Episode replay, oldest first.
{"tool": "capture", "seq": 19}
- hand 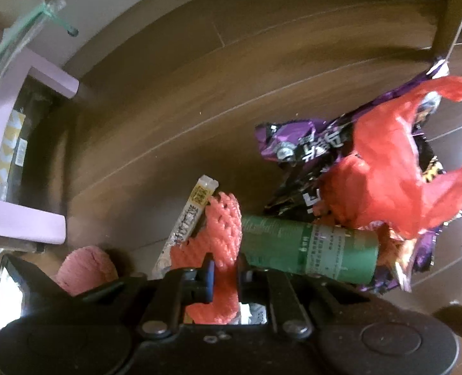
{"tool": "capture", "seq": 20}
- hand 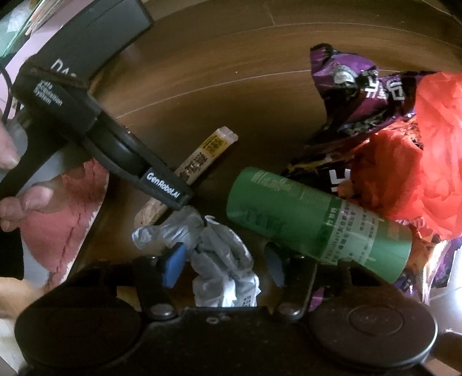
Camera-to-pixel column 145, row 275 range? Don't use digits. Seven centimetres.
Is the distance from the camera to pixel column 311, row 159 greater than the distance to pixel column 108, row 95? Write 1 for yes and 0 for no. 0
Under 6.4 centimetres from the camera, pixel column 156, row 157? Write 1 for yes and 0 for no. 0
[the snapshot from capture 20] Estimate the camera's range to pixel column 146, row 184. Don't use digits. Fourteen centimetres.
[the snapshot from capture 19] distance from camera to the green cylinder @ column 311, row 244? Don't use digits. Nineteen centimetres.
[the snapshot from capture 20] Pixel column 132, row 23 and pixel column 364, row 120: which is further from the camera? Pixel column 364, row 120.
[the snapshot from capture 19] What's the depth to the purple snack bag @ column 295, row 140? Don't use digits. Sixteen centimetres.
